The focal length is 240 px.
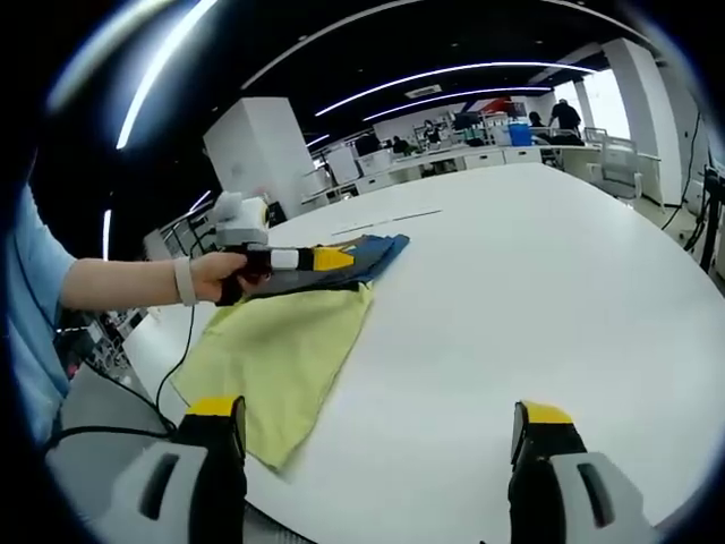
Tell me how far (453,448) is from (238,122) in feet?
11.113

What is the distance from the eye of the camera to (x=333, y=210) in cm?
101.3

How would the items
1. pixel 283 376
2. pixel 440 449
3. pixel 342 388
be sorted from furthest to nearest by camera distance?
pixel 283 376
pixel 342 388
pixel 440 449

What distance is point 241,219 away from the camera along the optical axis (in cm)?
25.3

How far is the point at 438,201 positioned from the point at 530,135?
6.515 feet

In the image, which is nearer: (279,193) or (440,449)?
(440,449)

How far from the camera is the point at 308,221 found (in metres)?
0.978

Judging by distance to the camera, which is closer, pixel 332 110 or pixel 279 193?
pixel 279 193

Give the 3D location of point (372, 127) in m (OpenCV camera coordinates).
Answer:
(-0.076, -4.222, 5.182)

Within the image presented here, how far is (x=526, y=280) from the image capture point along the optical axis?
0.219m

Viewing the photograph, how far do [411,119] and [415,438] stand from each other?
6.539 m

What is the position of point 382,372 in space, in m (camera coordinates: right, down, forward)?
(0.006, 0.069, 0.191)

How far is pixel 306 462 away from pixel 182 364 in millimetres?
343

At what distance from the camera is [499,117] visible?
3.845 meters

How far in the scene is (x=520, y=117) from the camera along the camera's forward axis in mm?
3037

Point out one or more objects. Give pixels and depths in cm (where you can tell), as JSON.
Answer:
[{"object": "black cable", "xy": [170, 373]}, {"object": "template", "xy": [278, 351], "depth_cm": 25.3}, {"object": "garment", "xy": [368, 252]}]

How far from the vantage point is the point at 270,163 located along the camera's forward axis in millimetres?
2296

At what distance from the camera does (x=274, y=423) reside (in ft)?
0.541
